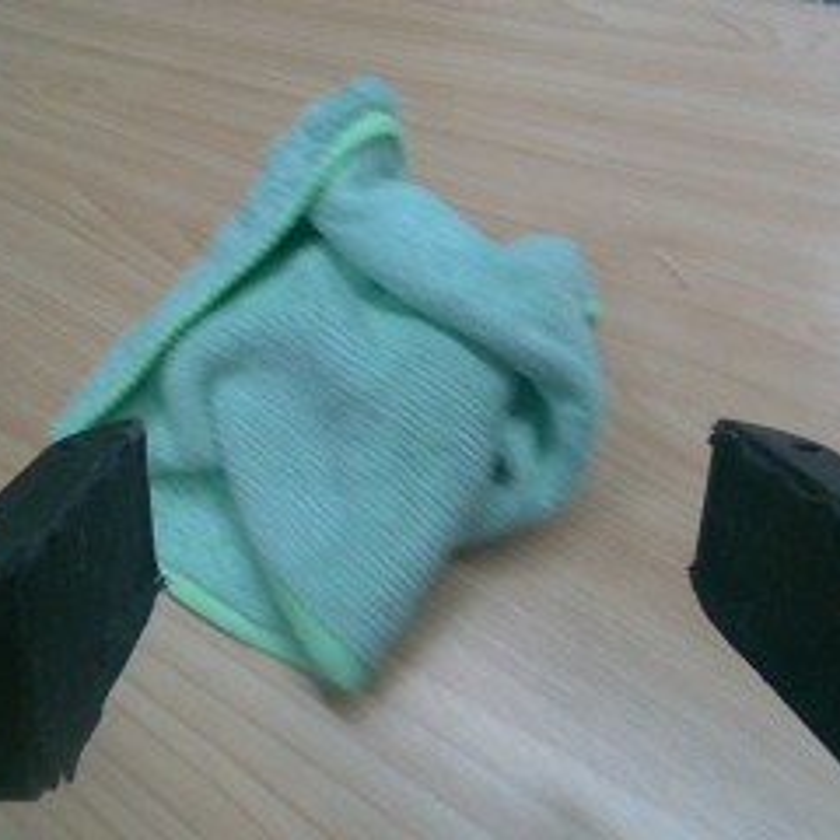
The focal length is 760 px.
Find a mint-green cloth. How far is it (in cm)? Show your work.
Location: (358, 379)
Opposite edges: (181, 600), (489, 238)
Size in the image = sqrt((489 - 181)**2 + (600 - 238)**2) = 475 px
Physical size ~ 11.9 cm
Distance = focal length * physical size / size in the image = 760 * 11.9 / 475 = 19.0 cm
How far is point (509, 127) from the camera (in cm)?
31.5
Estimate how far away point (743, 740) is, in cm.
15.7
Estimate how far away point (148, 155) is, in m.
0.336
